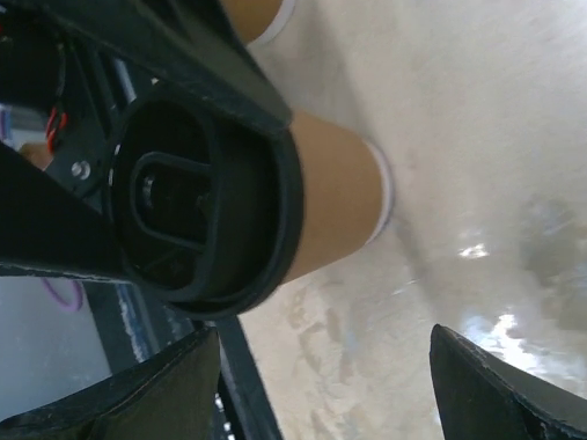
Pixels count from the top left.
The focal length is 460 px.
The cup near (335, 193): how far in front of the fingers, along the direction the hand points? In centimetres, please.
Answer:
5.0 cm
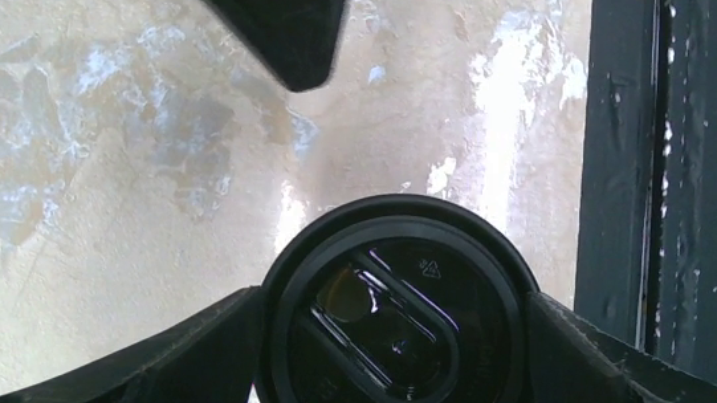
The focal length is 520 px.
The dark rail near (705, 163): how far in front of the fingers, along the direction the hand points? In centimetres, please.
Answer:
11.6 cm
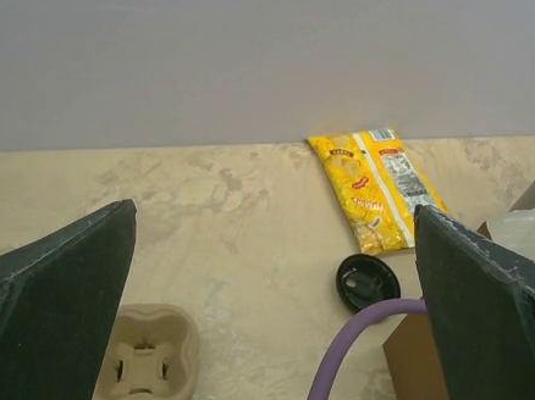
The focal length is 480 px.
The moulded cardboard carrier: how far in front of the fingers, along the direction the hand points? In centimetres, please.
Answer:
7.0 cm
